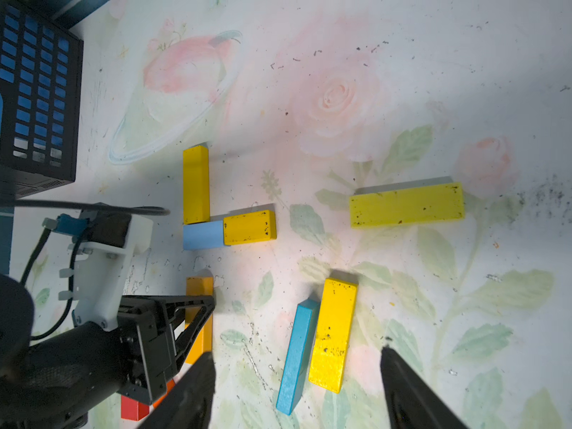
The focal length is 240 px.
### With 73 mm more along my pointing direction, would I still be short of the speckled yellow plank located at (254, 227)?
Yes

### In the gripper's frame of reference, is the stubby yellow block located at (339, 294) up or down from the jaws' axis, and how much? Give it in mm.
Down: 67 mm

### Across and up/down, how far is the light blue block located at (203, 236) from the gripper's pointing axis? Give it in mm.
Left: 103 mm and down: 55 mm

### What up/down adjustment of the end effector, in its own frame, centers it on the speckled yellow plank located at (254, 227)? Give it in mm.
Down: 35 mm

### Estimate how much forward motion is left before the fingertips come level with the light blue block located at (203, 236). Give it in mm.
183 mm

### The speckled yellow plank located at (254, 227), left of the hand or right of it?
Left

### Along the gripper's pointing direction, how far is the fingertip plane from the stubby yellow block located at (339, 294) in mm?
107 mm

